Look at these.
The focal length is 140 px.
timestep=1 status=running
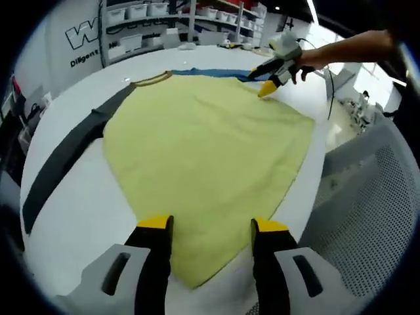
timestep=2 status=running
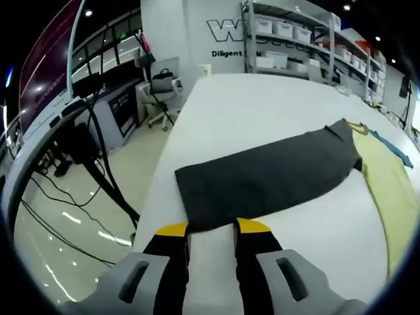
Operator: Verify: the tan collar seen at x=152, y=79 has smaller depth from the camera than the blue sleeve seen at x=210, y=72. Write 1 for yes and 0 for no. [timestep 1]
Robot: 1
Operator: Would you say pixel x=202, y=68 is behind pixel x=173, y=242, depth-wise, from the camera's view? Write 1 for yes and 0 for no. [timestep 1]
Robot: 1
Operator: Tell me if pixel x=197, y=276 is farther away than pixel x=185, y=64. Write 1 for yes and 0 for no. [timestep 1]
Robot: 0
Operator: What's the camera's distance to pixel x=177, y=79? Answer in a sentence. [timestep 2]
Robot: It's 154.8 cm away.
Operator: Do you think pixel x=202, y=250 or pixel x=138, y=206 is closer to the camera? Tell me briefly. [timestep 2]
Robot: pixel x=202, y=250
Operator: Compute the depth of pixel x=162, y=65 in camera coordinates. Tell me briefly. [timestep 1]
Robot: 46.0 cm.
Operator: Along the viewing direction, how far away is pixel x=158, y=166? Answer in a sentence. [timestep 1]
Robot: I'd estimate 15.8 cm.
